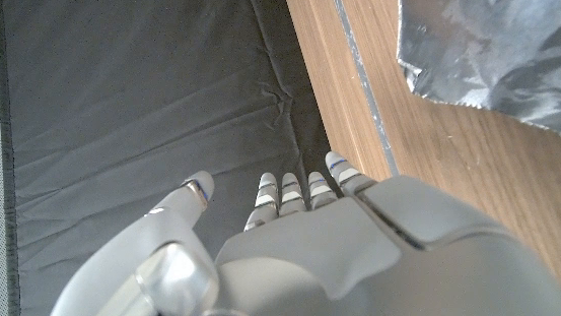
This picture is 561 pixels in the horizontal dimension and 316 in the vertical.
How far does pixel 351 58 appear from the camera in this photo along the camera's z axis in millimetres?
295

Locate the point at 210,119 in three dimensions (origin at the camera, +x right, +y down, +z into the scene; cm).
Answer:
(-17.0, -8.5, 52.6)

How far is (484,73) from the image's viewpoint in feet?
0.420

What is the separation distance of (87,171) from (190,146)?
0.282 meters

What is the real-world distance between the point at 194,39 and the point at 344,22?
0.422 m

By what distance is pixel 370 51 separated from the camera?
245 mm

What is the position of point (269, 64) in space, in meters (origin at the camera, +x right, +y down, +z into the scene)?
(-0.029, -0.204, 0.535)

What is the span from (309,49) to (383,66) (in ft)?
0.882

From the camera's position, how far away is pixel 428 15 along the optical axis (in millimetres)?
153

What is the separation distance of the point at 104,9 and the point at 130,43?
136 mm

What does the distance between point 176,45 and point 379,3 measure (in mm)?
520

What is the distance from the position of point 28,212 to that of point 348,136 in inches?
31.51

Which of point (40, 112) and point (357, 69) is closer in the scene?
point (357, 69)

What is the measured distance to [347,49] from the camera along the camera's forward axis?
0.298m

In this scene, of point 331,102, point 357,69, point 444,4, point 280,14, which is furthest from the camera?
point 280,14

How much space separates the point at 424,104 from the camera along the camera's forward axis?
19.1cm

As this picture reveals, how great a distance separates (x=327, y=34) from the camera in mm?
352

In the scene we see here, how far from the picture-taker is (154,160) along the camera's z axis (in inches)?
20.55

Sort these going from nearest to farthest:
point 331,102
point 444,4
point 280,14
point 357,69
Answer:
point 444,4
point 357,69
point 331,102
point 280,14

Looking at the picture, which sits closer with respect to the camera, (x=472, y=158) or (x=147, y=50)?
(x=472, y=158)

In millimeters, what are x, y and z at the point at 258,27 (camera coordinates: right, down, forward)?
(-57, -292, 547)

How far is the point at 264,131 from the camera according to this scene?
1.701ft

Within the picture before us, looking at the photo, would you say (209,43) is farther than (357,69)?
Yes
